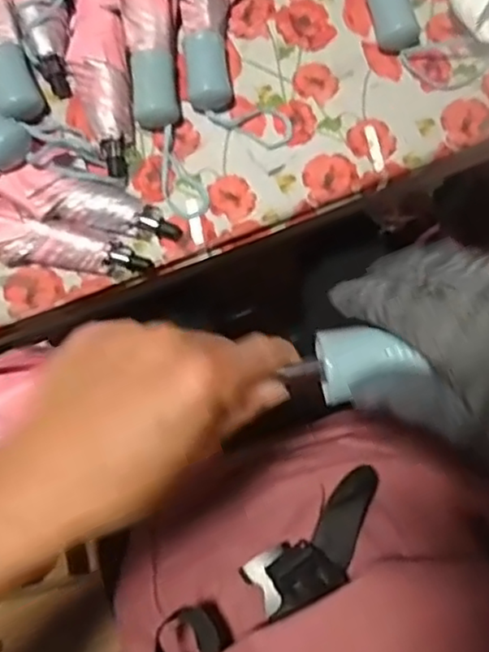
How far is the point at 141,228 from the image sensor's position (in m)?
0.553

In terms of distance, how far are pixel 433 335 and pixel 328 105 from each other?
32.7cm

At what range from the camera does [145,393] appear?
29.2cm

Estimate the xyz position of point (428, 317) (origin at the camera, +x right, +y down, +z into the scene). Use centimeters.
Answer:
(8.8, -0.5, 30.4)

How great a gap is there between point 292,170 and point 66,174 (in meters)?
0.189

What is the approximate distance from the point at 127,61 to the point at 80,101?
56mm

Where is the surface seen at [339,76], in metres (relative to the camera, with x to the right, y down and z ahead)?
(0.087, -0.227, 0.561)

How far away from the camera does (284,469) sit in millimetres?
522

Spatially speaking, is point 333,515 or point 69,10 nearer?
point 333,515

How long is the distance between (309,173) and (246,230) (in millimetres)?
74

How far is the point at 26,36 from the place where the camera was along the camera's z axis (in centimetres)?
55.7

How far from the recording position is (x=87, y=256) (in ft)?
1.760

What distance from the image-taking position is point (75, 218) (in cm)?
53.9

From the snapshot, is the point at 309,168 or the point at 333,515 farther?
the point at 309,168

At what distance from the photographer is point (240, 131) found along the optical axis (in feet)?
1.844

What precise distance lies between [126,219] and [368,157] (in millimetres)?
215

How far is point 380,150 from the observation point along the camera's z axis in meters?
0.552

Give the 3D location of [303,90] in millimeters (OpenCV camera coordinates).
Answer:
(54, -214, 561)

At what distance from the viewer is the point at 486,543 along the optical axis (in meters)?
0.426

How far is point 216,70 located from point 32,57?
0.164 metres
